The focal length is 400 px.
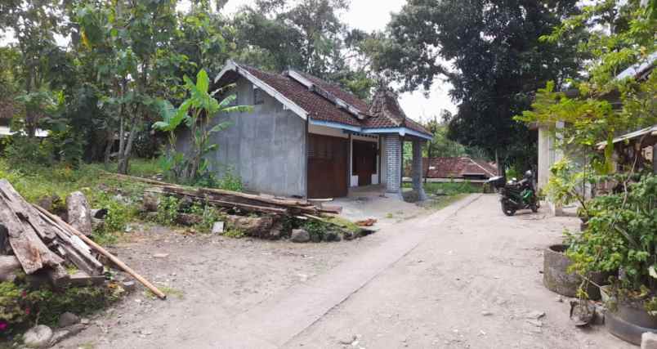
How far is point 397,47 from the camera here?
883 inches

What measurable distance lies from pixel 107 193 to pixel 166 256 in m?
4.26

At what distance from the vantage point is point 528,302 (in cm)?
464

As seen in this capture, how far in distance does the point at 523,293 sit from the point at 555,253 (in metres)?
0.61

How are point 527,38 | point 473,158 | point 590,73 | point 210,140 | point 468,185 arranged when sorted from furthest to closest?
point 473,158, point 468,185, point 527,38, point 210,140, point 590,73

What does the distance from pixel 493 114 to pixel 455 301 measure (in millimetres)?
18566

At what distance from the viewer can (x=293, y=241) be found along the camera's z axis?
812 cm

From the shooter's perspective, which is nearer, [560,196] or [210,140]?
[560,196]

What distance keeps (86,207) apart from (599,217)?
7.19 m

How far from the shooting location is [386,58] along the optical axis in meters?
23.0

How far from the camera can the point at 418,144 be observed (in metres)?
17.3

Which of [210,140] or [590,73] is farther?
[210,140]

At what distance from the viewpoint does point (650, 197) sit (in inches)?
150

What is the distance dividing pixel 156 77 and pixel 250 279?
10.1 m

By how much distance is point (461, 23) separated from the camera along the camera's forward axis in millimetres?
20688

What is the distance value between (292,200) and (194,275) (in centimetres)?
325

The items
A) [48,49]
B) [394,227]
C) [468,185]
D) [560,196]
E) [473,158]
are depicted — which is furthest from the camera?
[473,158]

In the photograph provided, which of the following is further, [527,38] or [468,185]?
[468,185]

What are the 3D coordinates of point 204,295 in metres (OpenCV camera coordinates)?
(-1.53, 1.50, 4.95)

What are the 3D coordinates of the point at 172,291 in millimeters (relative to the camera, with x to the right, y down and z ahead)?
(-1943, 1451, 4961)

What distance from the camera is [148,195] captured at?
29.8 feet

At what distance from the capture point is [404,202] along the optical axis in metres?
14.4

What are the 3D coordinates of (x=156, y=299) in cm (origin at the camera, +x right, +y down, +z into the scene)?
(-202, 147, 470)
